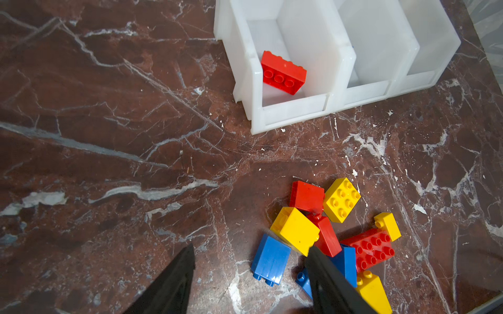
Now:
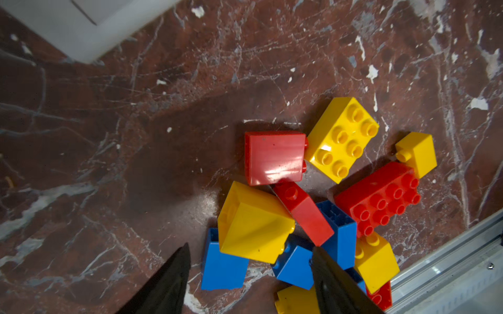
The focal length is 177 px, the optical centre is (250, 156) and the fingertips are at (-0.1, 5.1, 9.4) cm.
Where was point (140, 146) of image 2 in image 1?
[245, 173]
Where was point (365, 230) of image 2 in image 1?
[361, 263]
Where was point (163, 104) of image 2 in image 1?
[261, 158]
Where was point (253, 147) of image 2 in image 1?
[299, 187]
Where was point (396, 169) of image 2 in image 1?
[376, 230]
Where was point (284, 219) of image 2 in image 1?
[314, 226]
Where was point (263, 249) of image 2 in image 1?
[301, 241]
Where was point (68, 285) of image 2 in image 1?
[174, 242]
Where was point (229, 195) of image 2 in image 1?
[281, 212]
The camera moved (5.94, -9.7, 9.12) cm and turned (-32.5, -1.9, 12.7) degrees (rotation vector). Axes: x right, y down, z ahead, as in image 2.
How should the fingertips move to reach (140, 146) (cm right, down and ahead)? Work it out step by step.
In image 1: (245, 173)
Lens distortion: small
Without the rotation = (245, 173) rotated by (32.5, 1.9, -12.7) degrees = (243, 67)
Shift in x = 243 - 140 = 103 px
Pixels from centre = 243 - 250 = -7 px
Depth = (focal length * move right - pixels from centre * move ahead) / shift = (177 * 5.94 - (-7) * 9.12) / 103 = (1051.38 - (-63.84)) / 103 = 1115.22 / 103 = 10.8 cm
Right of the camera = (x - centre x) * depth / focal length = (140 - 250) * 10.8 / 177 = -6.7 cm
Down from the camera = (y - centre y) * depth / focal length = (146 - 156) * 10.8 / 177 = -0.6 cm
From the fingertips = (right, down, depth) - fingertips = (-6.7, -0.6, 10.8) - (-0.1, 5.1, 9.4) = (-6.6, -5.7, 1.4) cm
Would closing now pinch that exact spot? no
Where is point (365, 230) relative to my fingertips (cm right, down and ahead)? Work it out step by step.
In image 1: (361, 263)
Lens distortion: small
Without the rotation = (361, 263) rotated by (32.5, 1.9, -12.7) degrees = (364, 130)
Shift in y = 130 - 230 = -100 px
Pixels from centre = 130 - 156 = -26 px
Depth = (focal length * move down - pixels from centre * move ahead) / shift = (177 * (-9.7) - (-26) * 9.12) / (-100) = (-1716.9 - (-237.12)) / (-100) = -1479.78 / (-100) = 14.8 cm
Right of the camera ≈ 9.7 cm
Down from the camera ≈ 5.8 cm
From the fingertips = (right, down, depth) - fingertips = (9.7, 5.8, 14.8) - (-0.1, 5.1, 9.4) = (9.8, 0.7, 5.4) cm
Would closing now pinch that exact spot? no
